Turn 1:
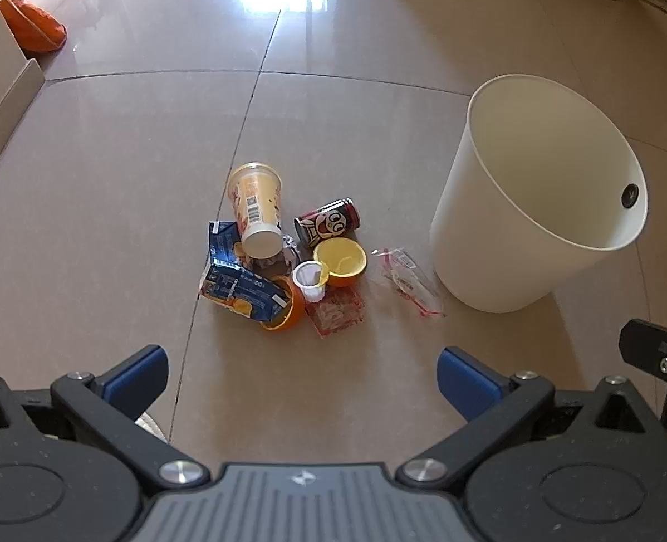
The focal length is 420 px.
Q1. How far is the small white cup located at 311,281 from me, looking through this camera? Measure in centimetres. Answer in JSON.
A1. {"answer_cm": 53.8}

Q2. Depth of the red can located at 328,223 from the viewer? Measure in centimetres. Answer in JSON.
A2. {"answer_cm": 57.2}

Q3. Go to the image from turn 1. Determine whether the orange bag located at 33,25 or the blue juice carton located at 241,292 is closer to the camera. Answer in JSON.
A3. {"answer": "blue juice carton"}

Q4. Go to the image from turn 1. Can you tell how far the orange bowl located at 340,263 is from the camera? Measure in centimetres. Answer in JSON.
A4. {"answer_cm": 56.6}

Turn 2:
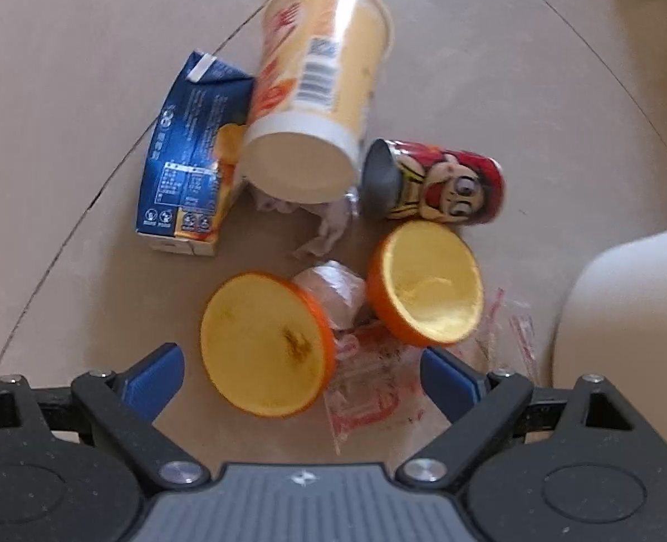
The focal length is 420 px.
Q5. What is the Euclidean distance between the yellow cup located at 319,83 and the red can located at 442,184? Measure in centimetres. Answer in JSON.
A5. {"answer_cm": 9.9}

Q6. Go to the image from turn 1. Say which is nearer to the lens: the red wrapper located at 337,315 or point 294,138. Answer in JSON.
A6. {"answer": "red wrapper located at 337,315"}

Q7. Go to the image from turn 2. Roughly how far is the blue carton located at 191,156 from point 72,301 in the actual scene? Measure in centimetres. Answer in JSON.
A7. {"answer_cm": 10.9}

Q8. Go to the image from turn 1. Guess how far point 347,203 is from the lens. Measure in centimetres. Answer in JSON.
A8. {"answer_cm": 57.9}

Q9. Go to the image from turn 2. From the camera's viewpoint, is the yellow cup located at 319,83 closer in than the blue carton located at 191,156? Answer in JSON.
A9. {"answer": true}

